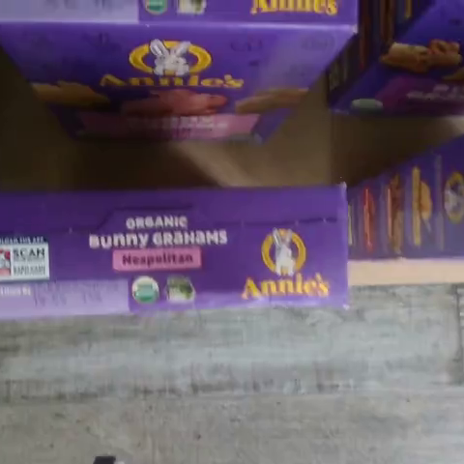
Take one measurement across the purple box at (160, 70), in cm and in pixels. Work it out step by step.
Actual size ≈ 13.4 cm
Edges: (20, 70), (323, 70)
Size in the image = 323 - 20 = 303 px
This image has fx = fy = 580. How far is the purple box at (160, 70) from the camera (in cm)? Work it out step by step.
Depth = focal length × actual size / size in the image = 580 × 13.4 / 303 = 25.7 cm
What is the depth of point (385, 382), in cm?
47.0
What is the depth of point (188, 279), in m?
0.207
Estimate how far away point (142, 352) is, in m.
0.478
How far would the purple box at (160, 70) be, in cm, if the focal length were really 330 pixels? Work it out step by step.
Depth = focal length × actual size / size in the image = 330 × 13.4 / 303 = 14.6 cm
